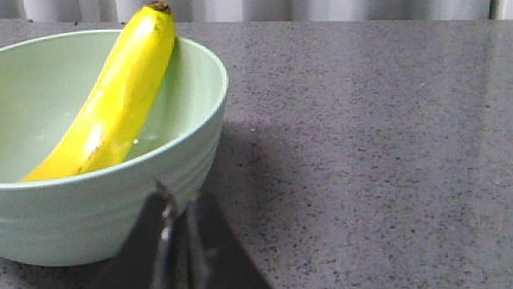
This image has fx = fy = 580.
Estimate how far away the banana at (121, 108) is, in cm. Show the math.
Physical size ≈ 4.3 cm
Edge pixels: (91, 89), (144, 124)
Apparent size = √((144 - 91)² + (124 - 89)²) = 64 px
Depth = focal length × physical size / apparent size = 580 × 4.3 / 64 = 39.0 cm
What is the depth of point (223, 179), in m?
0.417
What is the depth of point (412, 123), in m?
0.460
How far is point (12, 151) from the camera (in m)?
0.417
